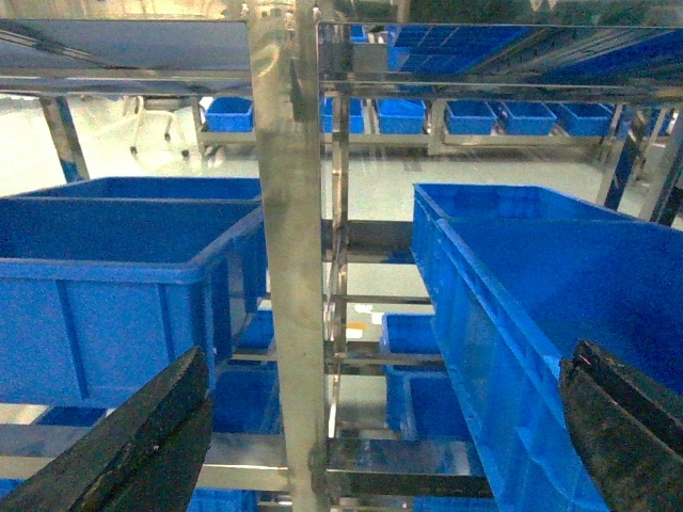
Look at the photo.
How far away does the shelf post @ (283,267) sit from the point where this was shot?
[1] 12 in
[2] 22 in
[1] 12 in
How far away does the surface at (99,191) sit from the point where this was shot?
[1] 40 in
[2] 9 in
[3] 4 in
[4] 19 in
[1] 40 in
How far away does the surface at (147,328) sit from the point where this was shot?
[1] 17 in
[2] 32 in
[1] 17 in
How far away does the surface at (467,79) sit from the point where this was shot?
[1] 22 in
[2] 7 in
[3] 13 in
[1] 22 in
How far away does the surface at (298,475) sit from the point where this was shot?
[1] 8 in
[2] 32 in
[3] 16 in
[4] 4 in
[3] 16 in
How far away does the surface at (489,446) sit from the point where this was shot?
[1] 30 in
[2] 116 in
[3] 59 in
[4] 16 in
[4] 16 in
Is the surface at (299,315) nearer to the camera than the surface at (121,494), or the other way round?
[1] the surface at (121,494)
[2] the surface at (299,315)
[1] the surface at (121,494)
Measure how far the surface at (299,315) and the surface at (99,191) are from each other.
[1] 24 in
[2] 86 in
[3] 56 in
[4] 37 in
[4] 37 in
